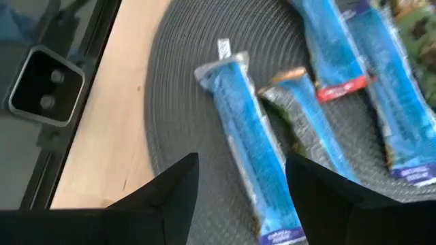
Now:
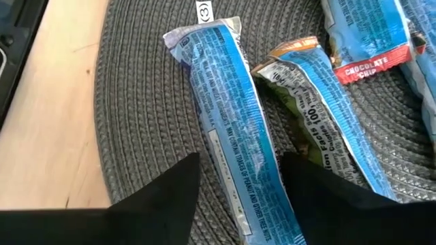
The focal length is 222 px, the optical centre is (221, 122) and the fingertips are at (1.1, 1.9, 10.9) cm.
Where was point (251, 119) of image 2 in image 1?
[256, 127]
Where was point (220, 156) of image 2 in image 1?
[236, 152]
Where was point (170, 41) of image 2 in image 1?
[199, 75]
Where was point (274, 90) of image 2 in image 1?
[273, 107]
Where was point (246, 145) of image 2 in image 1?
[254, 145]
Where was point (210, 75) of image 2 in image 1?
[227, 98]
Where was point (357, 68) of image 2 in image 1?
[333, 90]
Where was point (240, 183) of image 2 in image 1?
[251, 170]
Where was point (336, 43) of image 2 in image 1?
[317, 73]
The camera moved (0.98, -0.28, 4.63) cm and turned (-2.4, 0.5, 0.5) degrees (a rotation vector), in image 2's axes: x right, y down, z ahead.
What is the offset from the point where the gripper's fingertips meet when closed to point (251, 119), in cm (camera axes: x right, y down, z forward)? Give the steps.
In image 1: (256, 127)
Lens distortion: small
Corrected for the turn = (256, 127) rotated by (2.4, -0.5, -0.5) degrees = (254, 117)
Parallax in x = 254 - 251 = 3 px, too small to triangulate
Estimated depth ≈ 9.4 cm
Right of the camera = (x - centre x) × depth / focal length = (251 - 221) × 9.4 / 222 = 1.3 cm
Down from the camera = (y - centre y) × depth / focal length = (119 - 122) × 9.4 / 222 = -0.1 cm
Offset = (right, down, depth) - fingertips = (1.3, -0.1, 9.4) - (1.1, 1.9, 10.9) = (0.2, -2.0, -1.5) cm
Would the fingertips close on that exact spot? no
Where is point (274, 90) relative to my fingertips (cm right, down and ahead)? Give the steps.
In image 1: (273, 107)
Lens distortion: small
Corrected for the turn = (273, 107) rotated by (2.4, -0.5, -0.5) degrees = (271, 97)
Parallax in y = 97 - 90 = 7 px, too small to triangulate
Estimated depth ≈ 10.1 cm
Right of the camera = (x - centre x) × depth / focal length = (274 - 221) × 10.1 / 222 = 2.4 cm
Down from the camera = (y - centre y) × depth / focal length = (90 - 122) × 10.1 / 222 = -1.5 cm
Offset = (right, down, depth) - fingertips = (2.4, -1.5, 10.1) - (1.1, 1.9, 10.9) = (1.3, -3.4, -0.8) cm
Would the fingertips close on that exact spot? no
